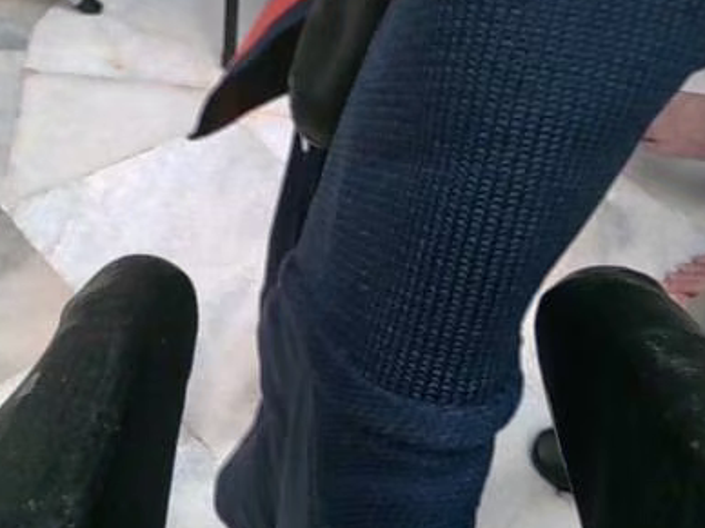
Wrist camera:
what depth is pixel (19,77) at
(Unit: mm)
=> Approx. 1015 millimetres
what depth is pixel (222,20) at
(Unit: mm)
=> Approx. 1078 millimetres
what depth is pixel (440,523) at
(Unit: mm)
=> Approx. 82 millimetres
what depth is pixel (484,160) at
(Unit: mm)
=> Approx. 68 millimetres
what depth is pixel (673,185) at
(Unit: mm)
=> Approx. 977 millimetres
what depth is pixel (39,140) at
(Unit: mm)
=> Approx. 966 millimetres
